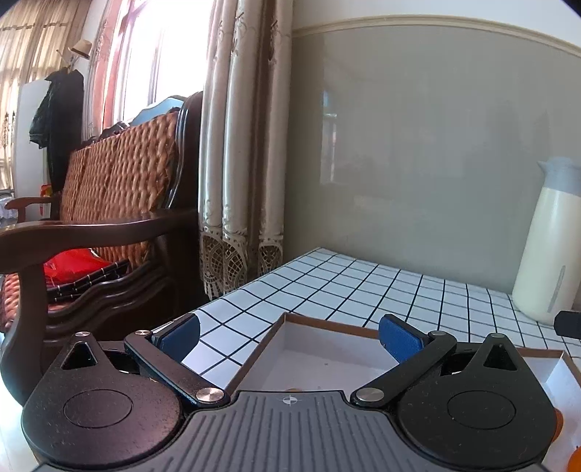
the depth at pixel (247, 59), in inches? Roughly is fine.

Roughly 19 in

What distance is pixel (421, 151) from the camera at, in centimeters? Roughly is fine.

Roughly 48 cm

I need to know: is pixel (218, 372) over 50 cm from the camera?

No

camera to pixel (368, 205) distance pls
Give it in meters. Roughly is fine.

Roughly 0.56 m

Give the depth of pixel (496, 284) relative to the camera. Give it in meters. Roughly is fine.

Roughly 0.42 m

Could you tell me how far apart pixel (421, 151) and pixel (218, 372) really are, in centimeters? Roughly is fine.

Roughly 50 cm

